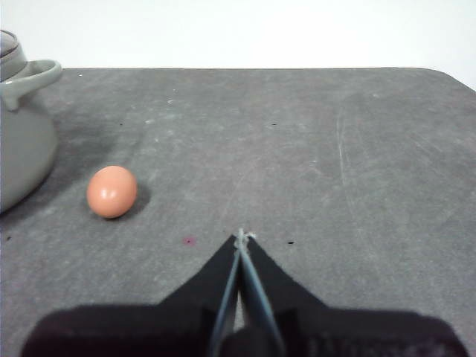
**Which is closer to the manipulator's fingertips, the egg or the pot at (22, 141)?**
the egg

